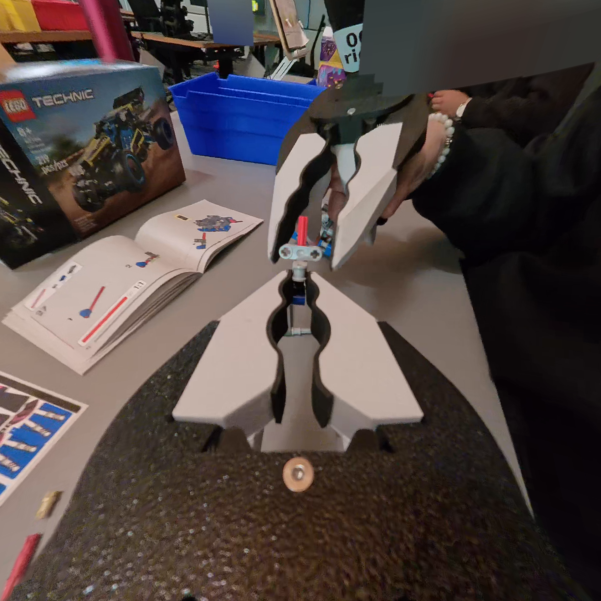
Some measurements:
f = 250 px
Measured in 3D, the distance from pixel (578, 445) to pixel (307, 572) is 21.5 centimeters.
Along the camera's viewing axis, pixel (216, 107) is 42.8 centimeters out.
Depth-wise, of pixel (588, 512) and pixel (307, 572), the nearer is pixel (307, 572).
Of pixel (443, 271) and pixel (341, 155), the lower depth value goes to pixel (341, 155).
The estimated depth of pixel (578, 445) from the camera is 15.7 centimeters.
Seen from the camera, pixel (357, 240) lies at a depth of 13.6 centimeters.
